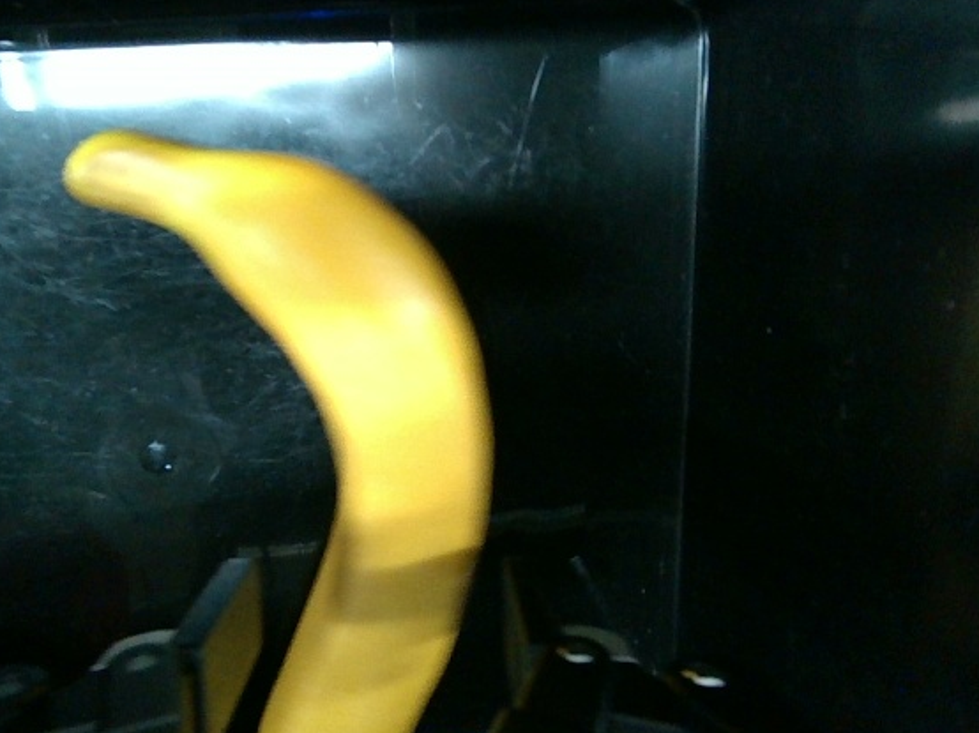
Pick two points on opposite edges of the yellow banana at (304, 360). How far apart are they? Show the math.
Actual size ≈ 13.2 cm
Edges: (234, 153), (422, 708)
Size in the image = √((422 − 234)² + (708 − 153)²) = 586 px
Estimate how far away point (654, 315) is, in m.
0.189
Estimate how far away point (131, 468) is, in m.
0.187
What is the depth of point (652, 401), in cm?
19.6
